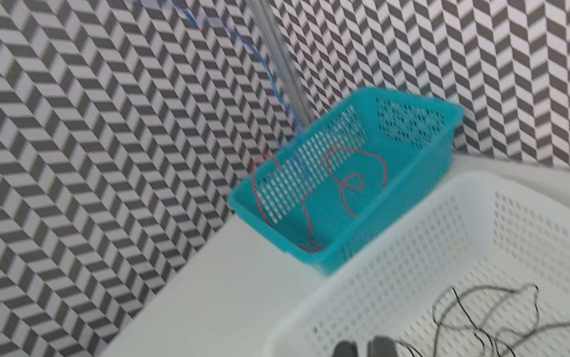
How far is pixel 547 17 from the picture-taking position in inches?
18.88

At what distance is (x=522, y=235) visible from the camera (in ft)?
1.632

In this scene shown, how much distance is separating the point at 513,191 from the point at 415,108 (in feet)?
0.915

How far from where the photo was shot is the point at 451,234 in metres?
0.560

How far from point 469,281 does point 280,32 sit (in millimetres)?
595

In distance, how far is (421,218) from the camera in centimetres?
53.1

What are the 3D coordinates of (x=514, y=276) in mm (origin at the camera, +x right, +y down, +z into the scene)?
(301, 117, 527)

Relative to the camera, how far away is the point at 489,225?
553 millimetres

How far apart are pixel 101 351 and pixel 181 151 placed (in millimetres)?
355

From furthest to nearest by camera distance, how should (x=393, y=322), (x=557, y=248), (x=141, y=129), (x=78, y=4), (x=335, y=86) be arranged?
(x=335, y=86)
(x=141, y=129)
(x=78, y=4)
(x=393, y=322)
(x=557, y=248)

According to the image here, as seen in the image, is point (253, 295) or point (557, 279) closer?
point (557, 279)

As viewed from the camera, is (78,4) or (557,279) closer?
(557,279)

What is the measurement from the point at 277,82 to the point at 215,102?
0.158 metres

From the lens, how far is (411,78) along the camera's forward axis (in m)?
0.715

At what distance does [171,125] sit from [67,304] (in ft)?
1.058

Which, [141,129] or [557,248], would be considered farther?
[141,129]

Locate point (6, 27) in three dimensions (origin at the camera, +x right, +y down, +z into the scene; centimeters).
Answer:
(-38.5, -20.2, 61.4)

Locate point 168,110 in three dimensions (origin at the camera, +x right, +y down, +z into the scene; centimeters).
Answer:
(-20.9, -12.2, 79.5)

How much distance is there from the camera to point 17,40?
626mm

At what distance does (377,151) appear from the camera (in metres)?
0.844

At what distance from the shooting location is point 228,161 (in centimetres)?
90.7

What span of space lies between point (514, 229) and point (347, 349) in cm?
50.4

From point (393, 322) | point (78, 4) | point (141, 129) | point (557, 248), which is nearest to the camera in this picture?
point (557, 248)
